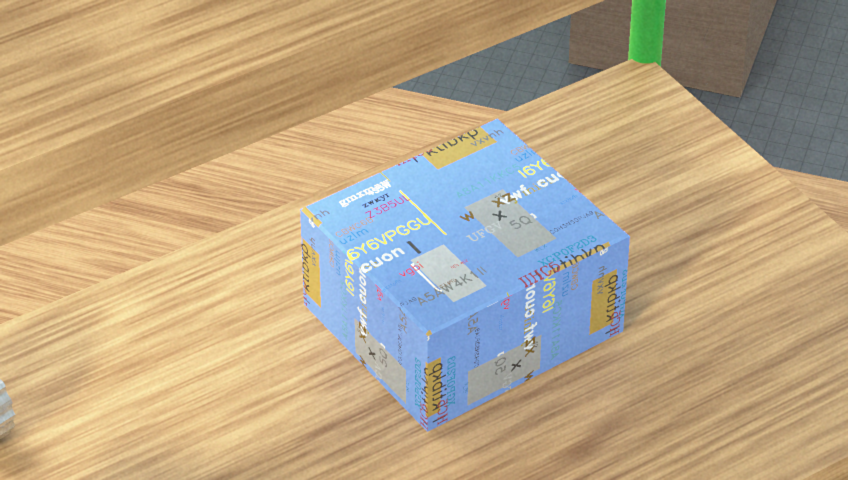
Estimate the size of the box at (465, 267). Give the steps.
Actual span: about 7.8 cm
Endpoints: (335, 335), (592, 203)
Span in the image = sqrt((592 - 335)^2 + (335 - 203)^2) = 289 px
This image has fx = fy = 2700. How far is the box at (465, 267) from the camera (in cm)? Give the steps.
Distance from the camera = focal length * actual span / span in the image = 2700 * 7.8 / 289 = 72.9 cm
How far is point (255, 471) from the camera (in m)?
0.693
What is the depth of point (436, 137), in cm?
112.6
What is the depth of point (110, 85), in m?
0.490
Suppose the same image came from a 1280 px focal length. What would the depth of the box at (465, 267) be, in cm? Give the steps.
Distance from the camera = focal length * actual span / span in the image = 1280 * 7.8 / 289 = 34.5 cm
